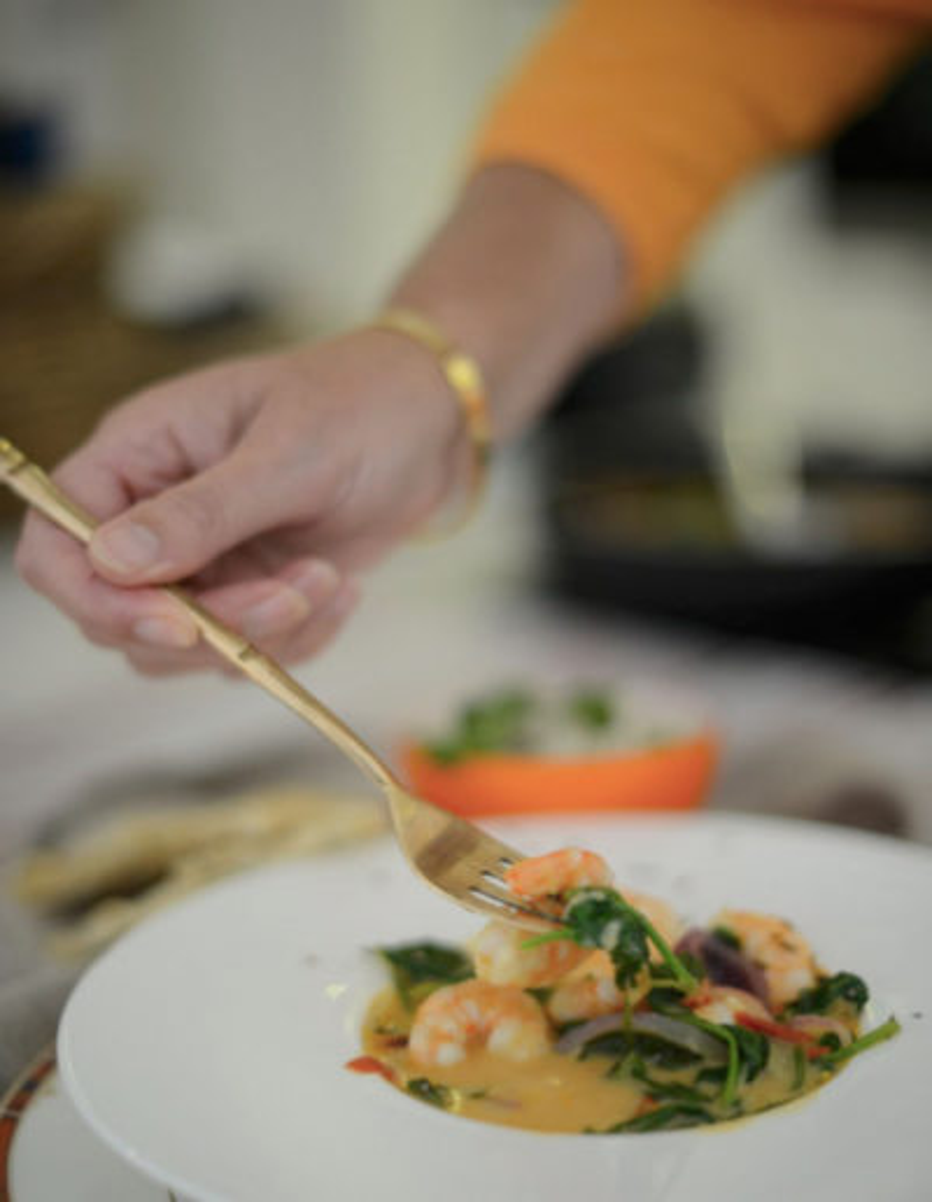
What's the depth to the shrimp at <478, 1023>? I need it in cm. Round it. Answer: 57cm.
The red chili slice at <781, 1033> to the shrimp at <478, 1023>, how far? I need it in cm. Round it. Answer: 8cm.
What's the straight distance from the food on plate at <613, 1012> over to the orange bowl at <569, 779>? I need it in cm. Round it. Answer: 16cm.
